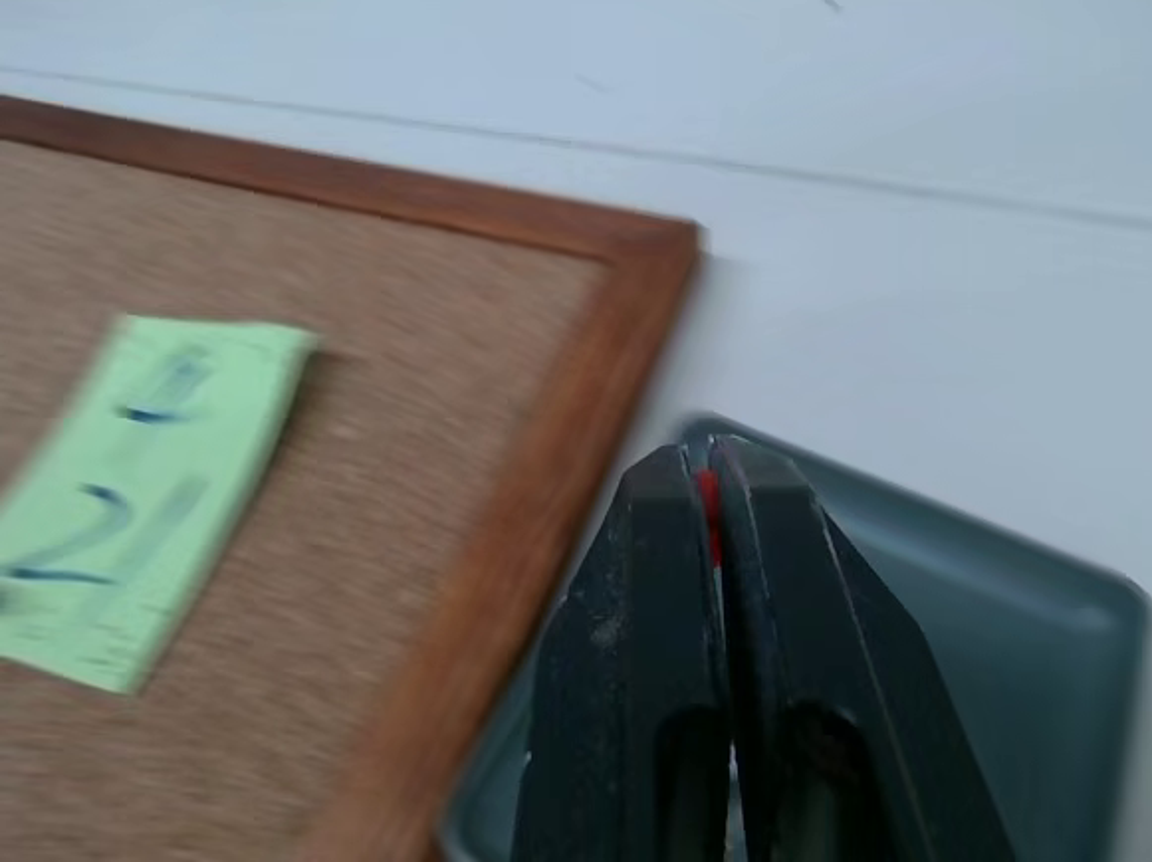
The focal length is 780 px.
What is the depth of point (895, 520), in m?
0.150
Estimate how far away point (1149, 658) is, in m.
0.137
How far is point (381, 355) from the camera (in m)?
0.178
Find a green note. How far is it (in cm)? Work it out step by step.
Pixel: (121, 514)
Edges: (37, 667), (217, 323)
Size in the image = √((217 − 37)² + (667 − 323)²) = 388 px
Physical size ≈ 8.0 cm
Distance from the camera = focal length × physical size / size in the image = 780 × 8.0 / 388 = 16.1 cm
